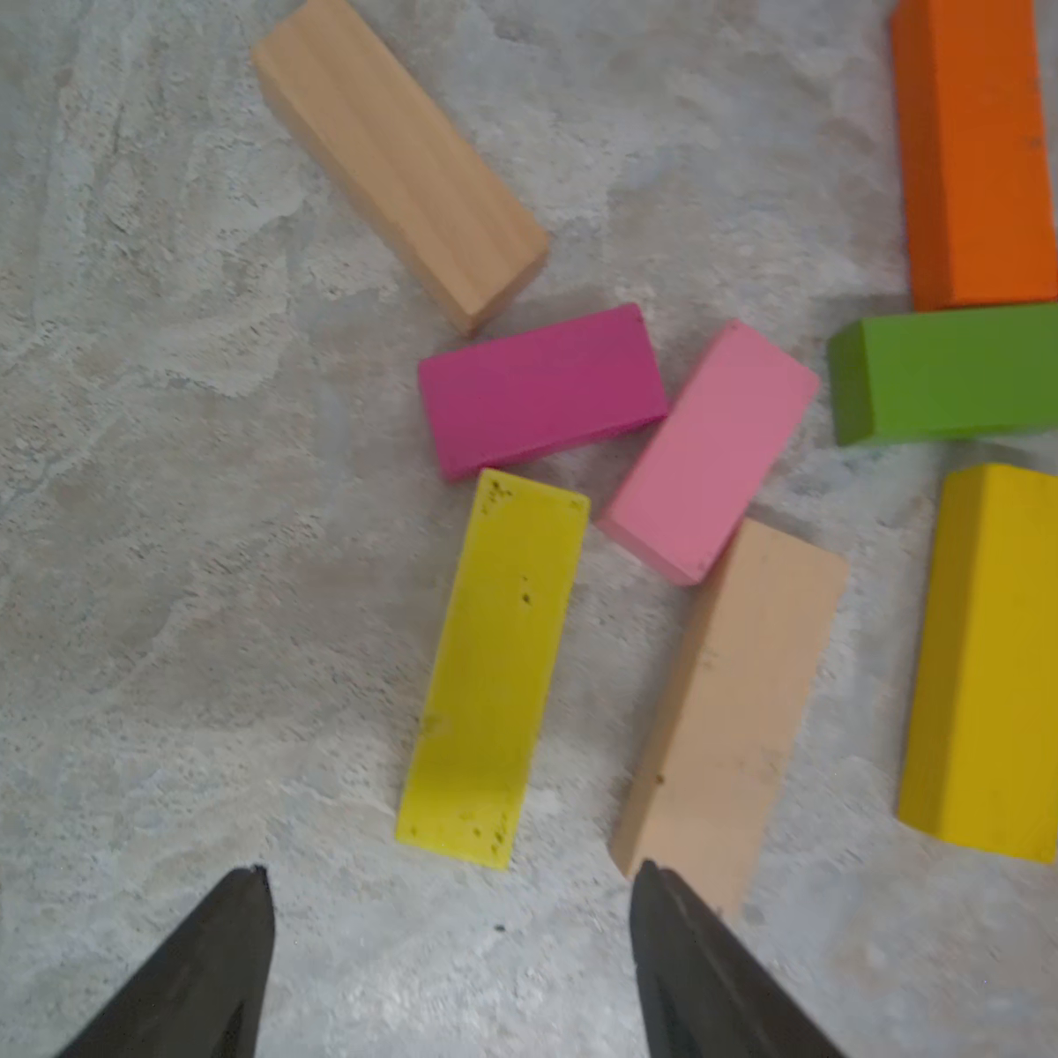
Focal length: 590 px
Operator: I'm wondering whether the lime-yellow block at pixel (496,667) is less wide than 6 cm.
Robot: yes
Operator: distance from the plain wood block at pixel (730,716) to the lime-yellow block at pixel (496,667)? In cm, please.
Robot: 5.7 cm
